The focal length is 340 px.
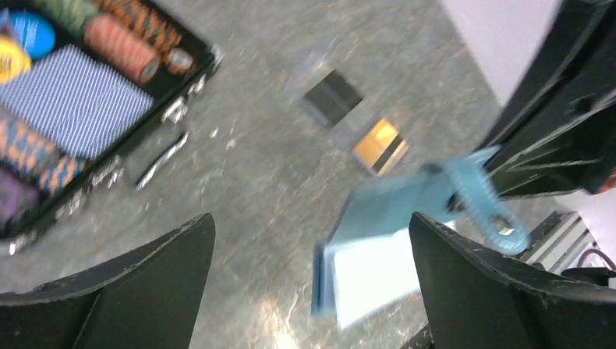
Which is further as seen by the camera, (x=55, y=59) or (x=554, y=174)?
(x=55, y=59)

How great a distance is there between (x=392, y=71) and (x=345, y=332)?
43.7cm

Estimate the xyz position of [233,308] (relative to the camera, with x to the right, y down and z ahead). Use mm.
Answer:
(-81, 147, 368)

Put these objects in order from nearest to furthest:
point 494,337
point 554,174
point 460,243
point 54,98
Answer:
point 494,337
point 460,243
point 554,174
point 54,98

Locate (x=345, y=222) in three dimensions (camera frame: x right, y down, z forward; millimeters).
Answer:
(21, 26, 181)

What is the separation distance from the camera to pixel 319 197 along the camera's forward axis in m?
0.458

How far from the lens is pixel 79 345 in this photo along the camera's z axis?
0.064 metres

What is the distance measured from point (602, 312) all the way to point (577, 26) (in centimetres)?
16.9

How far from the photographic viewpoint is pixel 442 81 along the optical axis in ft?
2.144

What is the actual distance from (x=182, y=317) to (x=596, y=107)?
19.9 centimetres

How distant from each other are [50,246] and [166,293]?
30.2cm

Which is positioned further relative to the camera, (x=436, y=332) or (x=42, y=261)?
(x=42, y=261)

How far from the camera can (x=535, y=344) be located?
0.209 feet

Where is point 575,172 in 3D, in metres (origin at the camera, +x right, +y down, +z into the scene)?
(0.156, -0.001, 0.191)

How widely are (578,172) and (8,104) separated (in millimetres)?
463

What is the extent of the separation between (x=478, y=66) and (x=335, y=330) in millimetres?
628

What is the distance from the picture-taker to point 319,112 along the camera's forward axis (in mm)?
491

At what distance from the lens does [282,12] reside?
54.1 centimetres

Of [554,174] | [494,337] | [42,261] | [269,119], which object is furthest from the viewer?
[269,119]

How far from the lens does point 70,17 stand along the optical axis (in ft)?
1.187

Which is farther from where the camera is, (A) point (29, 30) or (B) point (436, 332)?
(A) point (29, 30)

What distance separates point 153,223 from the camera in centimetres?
36.5

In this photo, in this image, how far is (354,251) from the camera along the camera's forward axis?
0.209 metres
